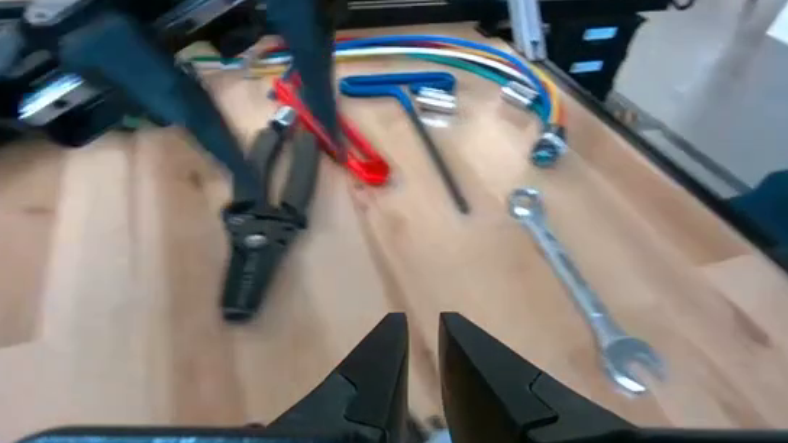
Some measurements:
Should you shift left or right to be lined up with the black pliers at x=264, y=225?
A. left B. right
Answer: A.
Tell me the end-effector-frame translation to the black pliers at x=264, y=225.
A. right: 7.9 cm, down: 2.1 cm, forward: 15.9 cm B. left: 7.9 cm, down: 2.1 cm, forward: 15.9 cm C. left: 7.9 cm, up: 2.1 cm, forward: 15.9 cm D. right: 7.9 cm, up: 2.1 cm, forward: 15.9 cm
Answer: B.
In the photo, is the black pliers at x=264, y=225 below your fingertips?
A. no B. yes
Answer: A.
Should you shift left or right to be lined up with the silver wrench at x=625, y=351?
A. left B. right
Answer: B.
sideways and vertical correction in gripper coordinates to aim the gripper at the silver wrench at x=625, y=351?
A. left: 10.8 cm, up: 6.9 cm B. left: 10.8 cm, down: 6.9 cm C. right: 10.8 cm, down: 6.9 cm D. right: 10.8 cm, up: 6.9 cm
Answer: C.
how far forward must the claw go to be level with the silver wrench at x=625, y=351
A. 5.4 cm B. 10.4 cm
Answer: B.
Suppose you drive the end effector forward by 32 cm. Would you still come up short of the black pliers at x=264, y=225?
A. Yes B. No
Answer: B.
